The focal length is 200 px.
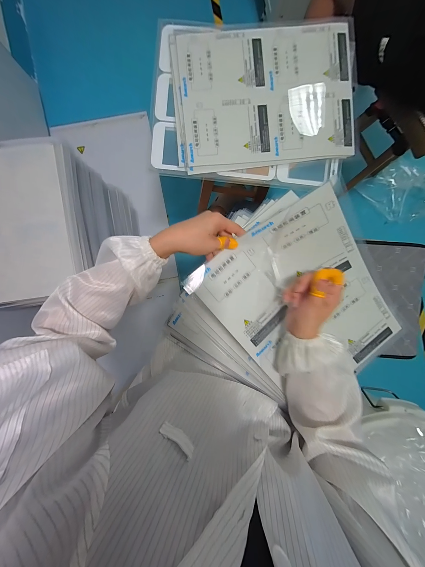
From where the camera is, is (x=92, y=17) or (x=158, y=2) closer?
(x=92, y=17)

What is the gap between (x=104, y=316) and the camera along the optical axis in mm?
308

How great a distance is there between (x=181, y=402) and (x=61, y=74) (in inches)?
77.40

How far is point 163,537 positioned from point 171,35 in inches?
30.68

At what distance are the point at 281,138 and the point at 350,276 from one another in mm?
326

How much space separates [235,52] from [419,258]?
718 mm

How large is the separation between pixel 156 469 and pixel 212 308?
0.704ft

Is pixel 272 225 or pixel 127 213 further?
pixel 127 213

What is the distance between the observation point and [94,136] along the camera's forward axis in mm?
999

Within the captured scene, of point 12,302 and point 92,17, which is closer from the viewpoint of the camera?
point 12,302

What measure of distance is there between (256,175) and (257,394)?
44.3 centimetres

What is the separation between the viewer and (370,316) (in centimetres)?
41.0

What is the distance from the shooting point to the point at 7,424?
18.1cm

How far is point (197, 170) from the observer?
42.8 cm

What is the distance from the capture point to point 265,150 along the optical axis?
43.4cm

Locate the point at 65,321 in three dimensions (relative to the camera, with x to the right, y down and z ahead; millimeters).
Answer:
(-210, 55, 286)

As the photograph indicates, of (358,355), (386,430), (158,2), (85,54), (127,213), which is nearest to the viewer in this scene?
(358,355)

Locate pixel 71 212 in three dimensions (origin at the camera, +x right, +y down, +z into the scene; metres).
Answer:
(-0.368, -0.184, 0.522)

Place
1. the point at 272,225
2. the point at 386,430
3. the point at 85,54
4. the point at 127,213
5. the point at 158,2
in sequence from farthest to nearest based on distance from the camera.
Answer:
the point at 158,2 > the point at 85,54 > the point at 127,213 > the point at 386,430 > the point at 272,225

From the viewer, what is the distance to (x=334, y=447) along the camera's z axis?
11.68 inches

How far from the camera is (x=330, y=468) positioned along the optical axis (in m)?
0.299

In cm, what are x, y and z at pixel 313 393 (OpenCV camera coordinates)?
(17.0, 18.3, 33.5)

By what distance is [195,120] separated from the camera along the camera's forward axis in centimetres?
42.7
